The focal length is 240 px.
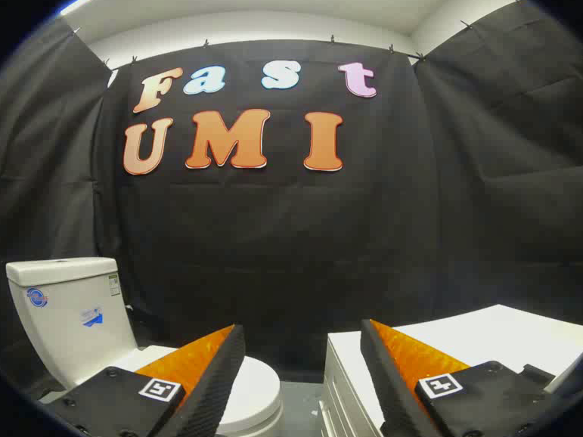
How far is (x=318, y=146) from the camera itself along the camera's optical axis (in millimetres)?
1127

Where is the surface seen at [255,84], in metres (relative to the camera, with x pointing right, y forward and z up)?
(-0.213, 1.153, 0.859)

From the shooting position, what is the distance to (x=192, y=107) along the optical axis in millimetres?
1164

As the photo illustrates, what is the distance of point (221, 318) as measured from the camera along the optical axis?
111.6 cm

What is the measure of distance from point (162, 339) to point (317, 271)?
3.459 ft

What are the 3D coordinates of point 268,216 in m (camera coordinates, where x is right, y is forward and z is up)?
(-0.109, 1.124, 0.010)

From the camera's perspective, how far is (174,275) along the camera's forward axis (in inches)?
44.73

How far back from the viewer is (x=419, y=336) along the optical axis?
0.439 metres

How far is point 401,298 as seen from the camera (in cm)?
108.5

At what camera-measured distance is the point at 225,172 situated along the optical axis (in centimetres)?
114.2

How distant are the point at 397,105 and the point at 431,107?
0.707 ft

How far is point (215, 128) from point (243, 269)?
838 millimetres

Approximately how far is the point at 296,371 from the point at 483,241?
4.062 ft

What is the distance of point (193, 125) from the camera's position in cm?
115.8

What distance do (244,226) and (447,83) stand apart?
1483 millimetres

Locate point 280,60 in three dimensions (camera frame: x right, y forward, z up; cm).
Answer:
(-7.8, 113.8, 106.3)

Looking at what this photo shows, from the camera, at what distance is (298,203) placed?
112.2 cm

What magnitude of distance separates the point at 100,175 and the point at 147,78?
2.697ft
